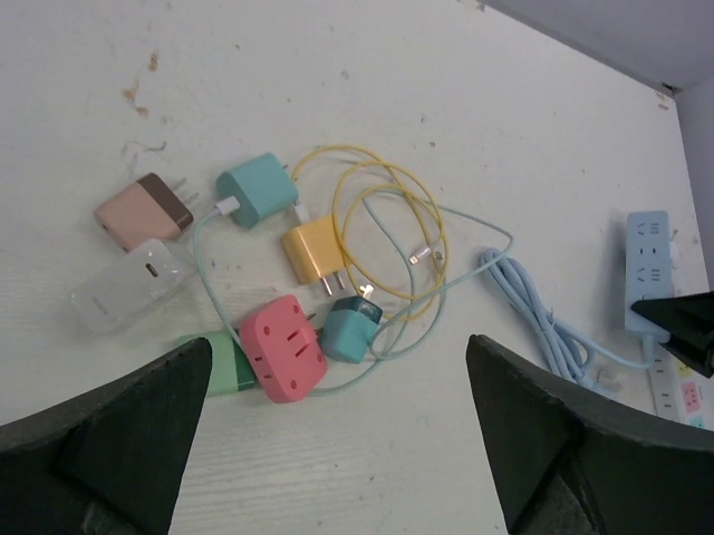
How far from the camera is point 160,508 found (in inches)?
4.24

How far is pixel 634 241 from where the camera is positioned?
20.67 inches

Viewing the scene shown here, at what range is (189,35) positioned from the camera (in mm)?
330

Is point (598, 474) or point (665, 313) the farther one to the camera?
point (665, 313)

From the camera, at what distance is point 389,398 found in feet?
1.171

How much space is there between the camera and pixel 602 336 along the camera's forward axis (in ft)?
1.679

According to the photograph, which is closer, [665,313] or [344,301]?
[344,301]

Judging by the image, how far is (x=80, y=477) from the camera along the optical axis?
7.8 centimetres

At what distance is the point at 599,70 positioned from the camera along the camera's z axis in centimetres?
62.4

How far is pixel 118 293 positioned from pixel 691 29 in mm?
804

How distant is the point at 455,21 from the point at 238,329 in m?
0.422

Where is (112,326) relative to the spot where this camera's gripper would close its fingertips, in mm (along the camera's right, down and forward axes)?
(-124, 4, 78)

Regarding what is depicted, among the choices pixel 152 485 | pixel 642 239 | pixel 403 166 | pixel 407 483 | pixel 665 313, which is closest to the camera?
pixel 152 485

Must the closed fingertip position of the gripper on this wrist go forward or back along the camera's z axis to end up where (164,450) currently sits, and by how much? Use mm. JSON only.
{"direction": "back", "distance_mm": 38}

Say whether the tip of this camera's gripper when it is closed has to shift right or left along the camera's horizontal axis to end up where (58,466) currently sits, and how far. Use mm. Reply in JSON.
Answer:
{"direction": "left", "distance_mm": 43}

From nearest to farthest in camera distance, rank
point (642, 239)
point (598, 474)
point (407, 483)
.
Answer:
point (598, 474)
point (407, 483)
point (642, 239)

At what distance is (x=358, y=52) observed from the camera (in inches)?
16.07

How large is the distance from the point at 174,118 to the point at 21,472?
29.8 cm

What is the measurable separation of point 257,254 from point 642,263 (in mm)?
443

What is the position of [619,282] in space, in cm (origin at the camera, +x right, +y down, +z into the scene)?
(32.4, 1.5, 54.8)

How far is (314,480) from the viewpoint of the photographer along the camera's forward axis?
0.314 m

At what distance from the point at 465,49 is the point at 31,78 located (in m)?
0.408

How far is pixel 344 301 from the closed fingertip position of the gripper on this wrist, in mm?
181

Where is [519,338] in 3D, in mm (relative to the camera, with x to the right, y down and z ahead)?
(158, 69, 442)

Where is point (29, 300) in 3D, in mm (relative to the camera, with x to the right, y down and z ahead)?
(-196, 17, 252)

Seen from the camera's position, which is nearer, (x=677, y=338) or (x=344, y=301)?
(x=344, y=301)

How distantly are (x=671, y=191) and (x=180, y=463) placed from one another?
775 millimetres
